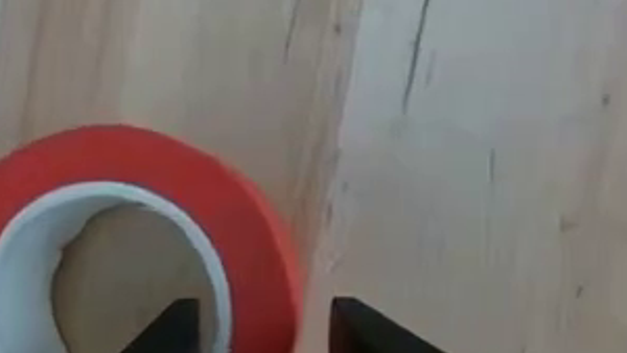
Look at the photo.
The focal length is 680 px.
Guess how far the red tape roll at <111, 295> is from the lens. Tell me briefly.
Maybe 0.115 metres.
how far away is pixel <103, 322> from the camera in this shot
Tell me briefly.
Close to 0.114 metres.
Depth-wise, how much farther is pixel <118, 17> than pixel <239, 326>? Answer in a sentence.
Depth difference is 0.029 metres.
Can you tell how far pixel <70, 69> is from the camera? Answer in a sentence.
Its depth is about 0.128 metres.
